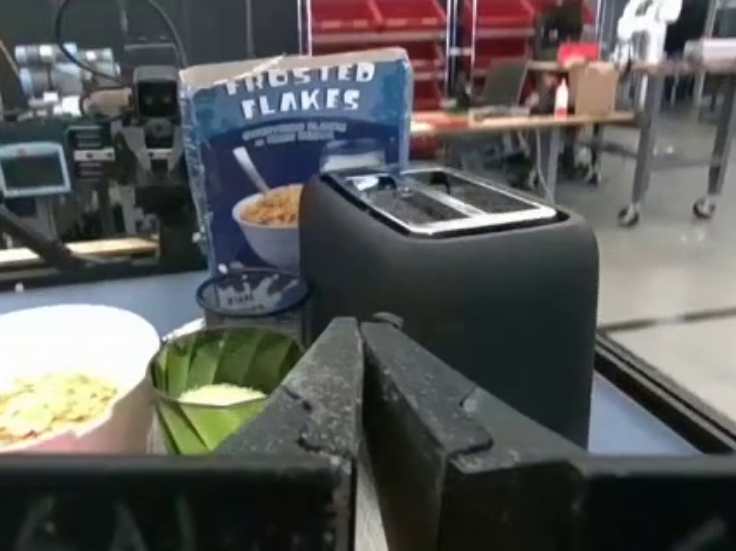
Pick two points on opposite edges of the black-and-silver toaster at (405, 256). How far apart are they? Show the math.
True size ≈ 22.8 cm
Endpoints: (299, 212), (595, 337)
Size in the image = √((595 − 299)² + (337 − 212)²) = 321 px
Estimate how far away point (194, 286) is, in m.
0.709
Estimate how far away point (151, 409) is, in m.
0.352
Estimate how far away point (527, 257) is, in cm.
28.8
